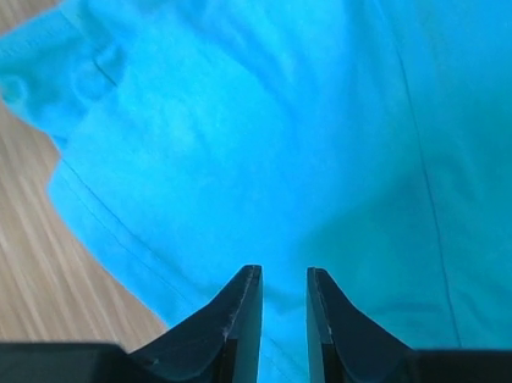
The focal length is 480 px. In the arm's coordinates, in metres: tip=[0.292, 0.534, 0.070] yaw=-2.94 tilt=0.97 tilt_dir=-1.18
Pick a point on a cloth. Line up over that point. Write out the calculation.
Cloth: pixel (365, 105)
Where the gripper would land: (318, 273)
Offset right in the picture ≈ 0.021 m
Offset up in the picture ≈ 0.069 m
Picture right, in the arm's axes = (cos(yaw), sin(yaw)) = (cos(-2.94), sin(-2.94)) = (-0.980, -0.200)
Picture up, in the arm's axes = (-sin(yaw), cos(yaw)) = (0.200, -0.980)
Move = offset right * picture right + offset up * picture up = 0.021 * (-0.980, -0.200) + 0.069 * (0.200, -0.980) = (-0.007, -0.072) m
Target = tip + move = (0.292, 0.534) + (-0.007, -0.072) = (0.285, 0.462) m
Distance to move = sqrt((-0.007)^2 + (-0.072)^2) = 0.072 m
Lined up before moving (within 0.02 m)? 0.072 >= 0.02, so no
